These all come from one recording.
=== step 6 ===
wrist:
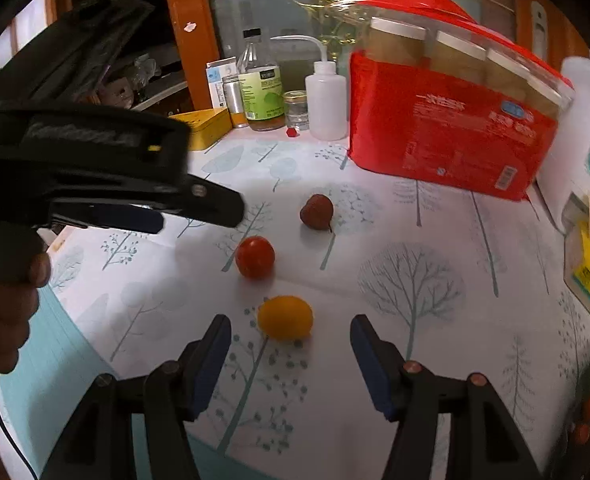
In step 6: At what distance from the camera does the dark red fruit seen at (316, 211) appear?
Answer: 8.6 inches.
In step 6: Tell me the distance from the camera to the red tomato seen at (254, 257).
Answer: 7.3 inches.
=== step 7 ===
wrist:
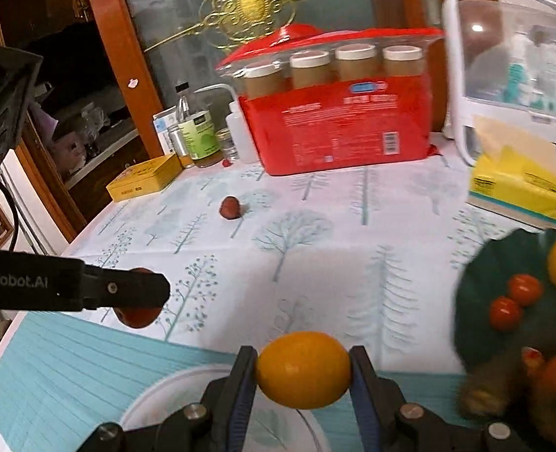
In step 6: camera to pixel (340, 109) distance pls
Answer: 13.1 inches.
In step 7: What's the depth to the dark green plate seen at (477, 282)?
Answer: 8.3 inches.
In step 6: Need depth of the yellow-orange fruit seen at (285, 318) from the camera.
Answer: 5.8 inches.
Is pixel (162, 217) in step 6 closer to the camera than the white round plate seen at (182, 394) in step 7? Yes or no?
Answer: Yes.
